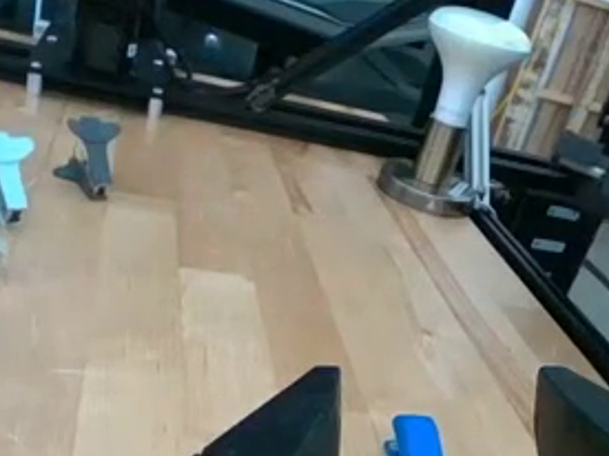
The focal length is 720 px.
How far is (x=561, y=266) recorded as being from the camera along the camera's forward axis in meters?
0.882

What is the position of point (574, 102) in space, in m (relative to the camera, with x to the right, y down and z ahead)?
(1.423, -0.654, 3.684)

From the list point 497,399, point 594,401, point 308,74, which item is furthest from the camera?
point 308,74

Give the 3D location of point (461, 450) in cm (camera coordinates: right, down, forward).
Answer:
(8.3, 11.6, 36.2)

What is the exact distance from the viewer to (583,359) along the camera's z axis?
0.486 metres

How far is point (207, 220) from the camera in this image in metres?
0.532

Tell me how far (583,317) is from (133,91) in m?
0.461

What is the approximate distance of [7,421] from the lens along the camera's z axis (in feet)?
1.006

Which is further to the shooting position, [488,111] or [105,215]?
[488,111]

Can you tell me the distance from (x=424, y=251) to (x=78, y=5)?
38.4 cm

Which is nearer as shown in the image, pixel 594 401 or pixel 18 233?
pixel 594 401

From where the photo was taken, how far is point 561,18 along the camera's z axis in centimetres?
351.4

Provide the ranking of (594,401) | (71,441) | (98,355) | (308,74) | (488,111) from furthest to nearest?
(308,74)
(488,111)
(98,355)
(71,441)
(594,401)

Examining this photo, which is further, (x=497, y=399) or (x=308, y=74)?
(x=308, y=74)

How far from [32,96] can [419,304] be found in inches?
16.04

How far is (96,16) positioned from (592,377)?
0.527 metres

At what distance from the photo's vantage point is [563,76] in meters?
3.631

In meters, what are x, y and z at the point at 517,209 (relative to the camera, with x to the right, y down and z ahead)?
(0.257, -0.022, 0.844)

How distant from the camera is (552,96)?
12.055 feet

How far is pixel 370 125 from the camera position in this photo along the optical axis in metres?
0.796

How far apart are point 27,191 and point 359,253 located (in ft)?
0.777

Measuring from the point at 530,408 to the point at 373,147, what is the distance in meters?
0.422

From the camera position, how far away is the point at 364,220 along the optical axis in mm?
612
